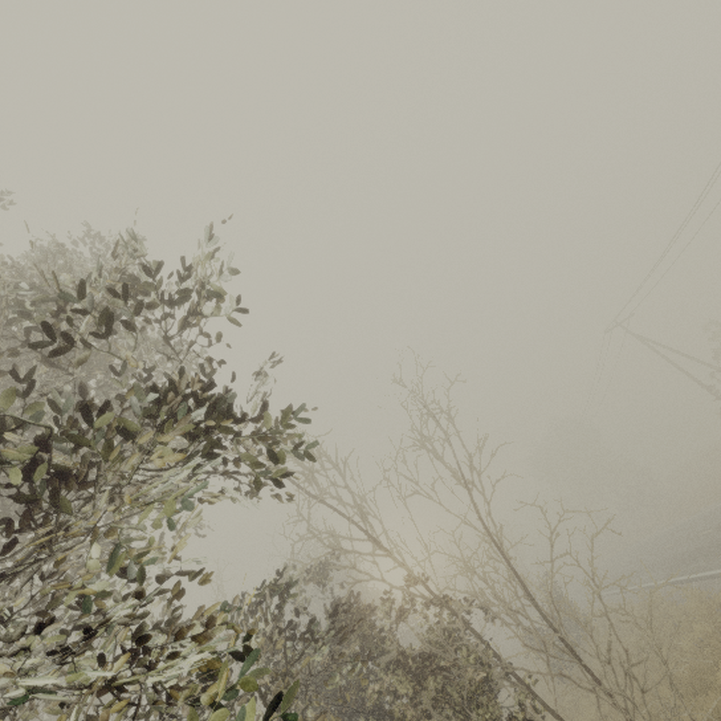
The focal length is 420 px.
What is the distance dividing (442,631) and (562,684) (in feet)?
51.4

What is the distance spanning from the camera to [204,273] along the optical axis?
10.5ft

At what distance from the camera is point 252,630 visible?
2204 millimetres

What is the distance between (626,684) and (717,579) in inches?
484

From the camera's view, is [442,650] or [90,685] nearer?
[90,685]

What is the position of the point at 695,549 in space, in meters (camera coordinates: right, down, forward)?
(16.53, 9.33, 20.52)

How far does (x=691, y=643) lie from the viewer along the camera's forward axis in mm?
12075

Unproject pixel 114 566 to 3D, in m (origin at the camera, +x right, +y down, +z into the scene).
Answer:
(-1.40, 1.18, 2.46)

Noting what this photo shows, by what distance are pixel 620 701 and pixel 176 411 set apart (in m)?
17.1

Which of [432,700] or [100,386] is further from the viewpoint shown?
[432,700]

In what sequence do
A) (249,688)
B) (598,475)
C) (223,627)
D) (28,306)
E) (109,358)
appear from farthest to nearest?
1. (598,475)
2. (109,358)
3. (28,306)
4. (223,627)
5. (249,688)

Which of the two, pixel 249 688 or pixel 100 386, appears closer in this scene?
pixel 249 688

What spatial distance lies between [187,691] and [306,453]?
67.2 inches

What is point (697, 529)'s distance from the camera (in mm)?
23483

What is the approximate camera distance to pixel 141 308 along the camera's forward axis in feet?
10.7

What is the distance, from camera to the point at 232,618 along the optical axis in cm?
683

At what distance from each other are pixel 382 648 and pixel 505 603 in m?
2.78

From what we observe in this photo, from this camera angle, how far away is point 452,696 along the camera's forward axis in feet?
25.8

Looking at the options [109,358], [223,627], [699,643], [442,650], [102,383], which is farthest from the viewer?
[699,643]

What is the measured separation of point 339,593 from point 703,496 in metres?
29.4
